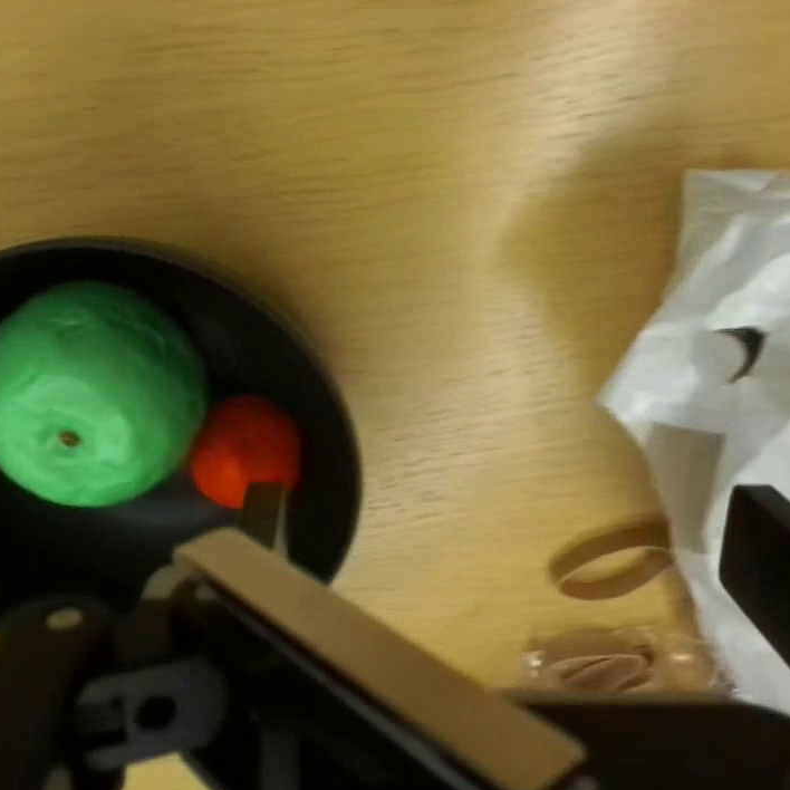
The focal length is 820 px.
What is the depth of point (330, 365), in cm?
33.3
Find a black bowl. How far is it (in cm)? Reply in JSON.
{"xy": [84, 549], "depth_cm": 34.6}
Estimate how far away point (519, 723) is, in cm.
7.8
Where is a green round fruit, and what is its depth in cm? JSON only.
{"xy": [84, 403], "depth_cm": 26.3}
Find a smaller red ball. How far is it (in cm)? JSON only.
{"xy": [248, 442], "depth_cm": 29.7}
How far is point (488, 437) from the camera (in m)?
0.348
